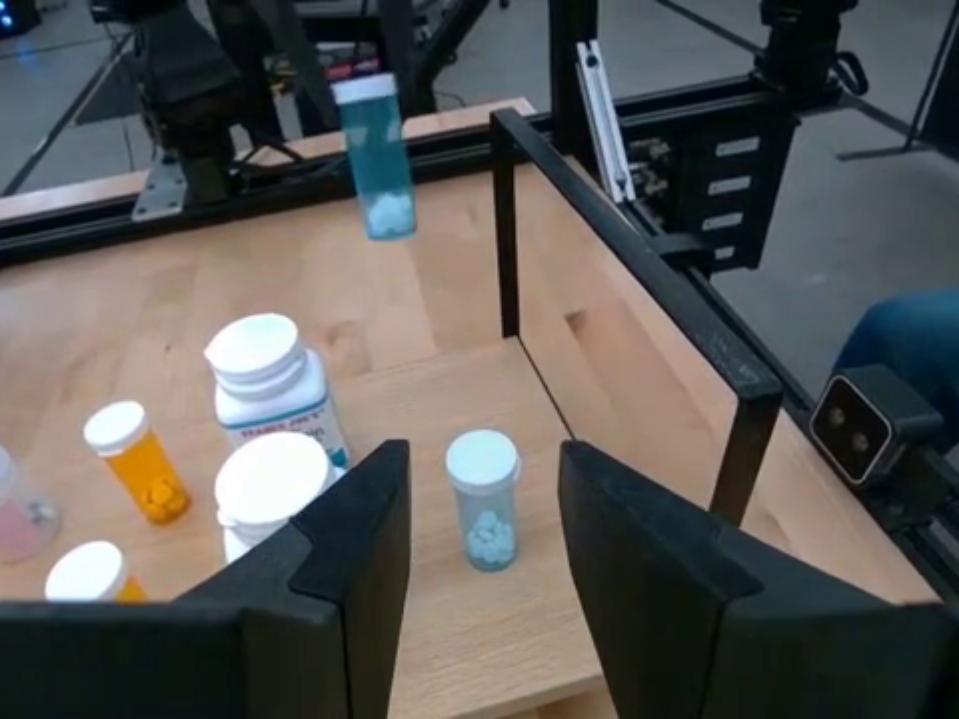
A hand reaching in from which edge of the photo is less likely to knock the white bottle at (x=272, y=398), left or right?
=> right
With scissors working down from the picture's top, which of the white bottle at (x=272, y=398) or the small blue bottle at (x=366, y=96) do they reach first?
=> the small blue bottle
